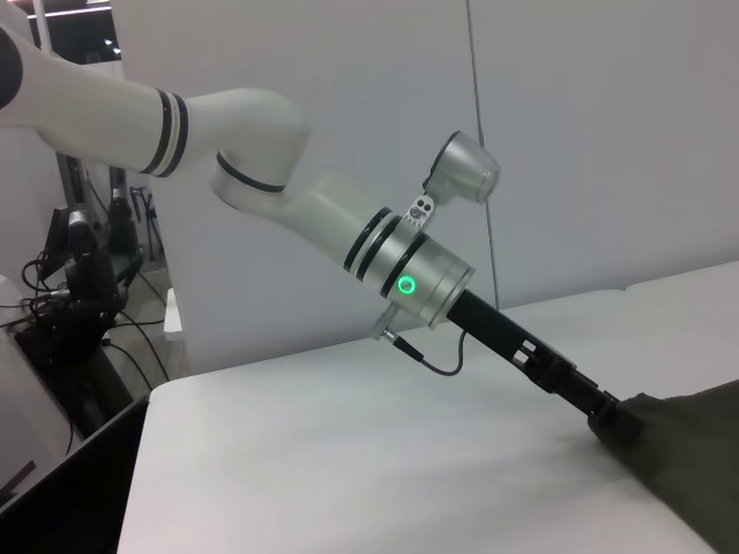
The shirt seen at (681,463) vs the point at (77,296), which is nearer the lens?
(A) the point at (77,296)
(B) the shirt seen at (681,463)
B
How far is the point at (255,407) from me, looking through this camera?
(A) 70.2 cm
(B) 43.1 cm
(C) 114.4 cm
A
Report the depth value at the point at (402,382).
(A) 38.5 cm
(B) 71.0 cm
B
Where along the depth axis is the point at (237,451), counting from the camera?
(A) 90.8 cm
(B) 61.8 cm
B
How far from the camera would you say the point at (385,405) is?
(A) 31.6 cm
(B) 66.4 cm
B
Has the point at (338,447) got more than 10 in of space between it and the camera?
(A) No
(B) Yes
B
